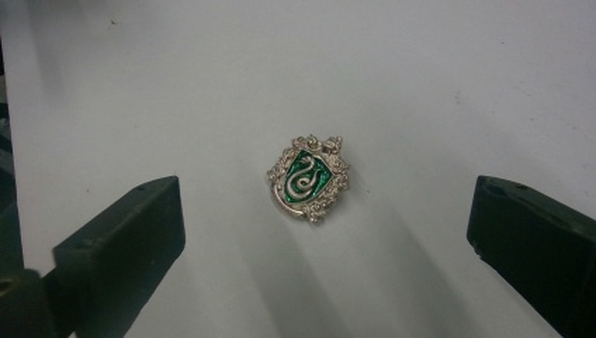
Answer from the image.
For a 90 mm opening, is the small metal badge narrow enough? Write 1 for yes and 0 for no.
1

What distance is the small metal badge from the camera at, in mm? Number only.
127

